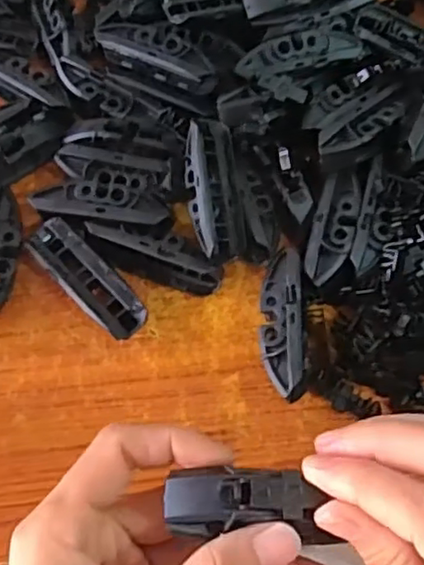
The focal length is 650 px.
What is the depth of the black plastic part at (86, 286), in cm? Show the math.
Endpoints: (36, 227), (139, 330)
Real span ~ 7.0 cm
Span in pixels = sqrt((139 - 36)**2 + (330 - 227)**2) = 146 px
Distance from the camera = focal length * real span / span in pixels = 650 * 7.0 / 146 = 31.2 cm
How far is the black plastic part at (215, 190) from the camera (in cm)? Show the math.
Endpoints: (201, 119), (223, 262)
Real span ~ 7.1 cm
Span in pixels = sqrt((223 - 201)**2 + (262 - 119)**2) = 145 px
Distance from the camera = focal length * real span / span in pixels = 650 * 7.1 / 145 = 31.8 cm
